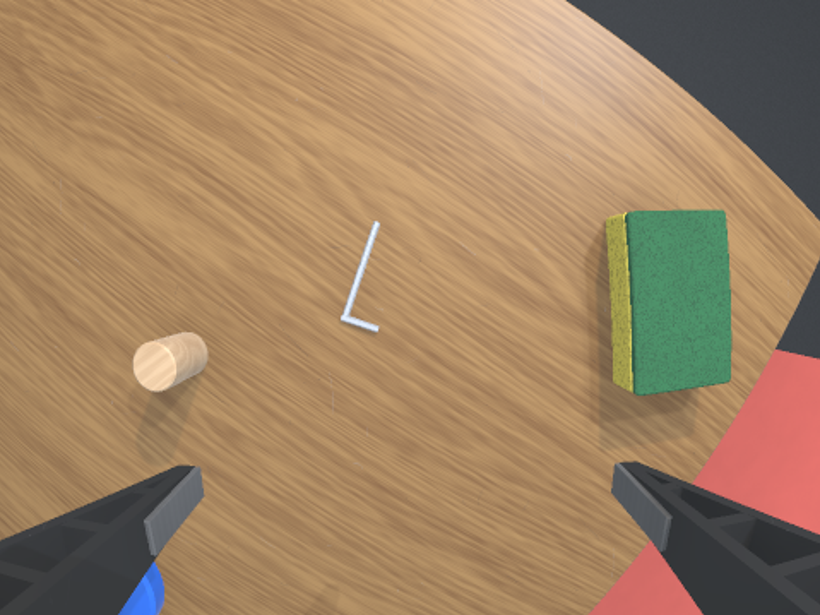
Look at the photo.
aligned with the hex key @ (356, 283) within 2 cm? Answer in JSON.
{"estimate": false}
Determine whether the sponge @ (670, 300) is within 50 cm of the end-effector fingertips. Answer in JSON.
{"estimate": true}
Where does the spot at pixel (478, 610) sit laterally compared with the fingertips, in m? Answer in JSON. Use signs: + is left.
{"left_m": -0.048}
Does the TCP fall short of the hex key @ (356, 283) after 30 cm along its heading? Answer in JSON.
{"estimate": false}
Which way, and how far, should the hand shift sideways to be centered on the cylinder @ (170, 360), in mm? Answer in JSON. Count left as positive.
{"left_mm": 121}
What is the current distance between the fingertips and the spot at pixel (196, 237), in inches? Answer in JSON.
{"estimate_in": 9.2}
